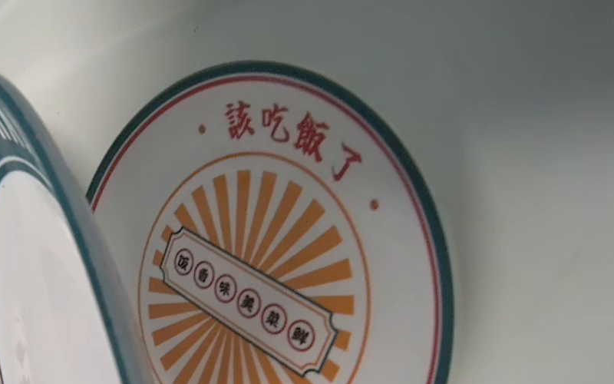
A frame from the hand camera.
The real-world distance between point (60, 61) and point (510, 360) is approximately 254 millimetres.
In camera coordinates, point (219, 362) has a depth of 206 millimetres.
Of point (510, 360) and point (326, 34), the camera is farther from point (326, 34).
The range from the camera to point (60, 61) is 282 millimetres.
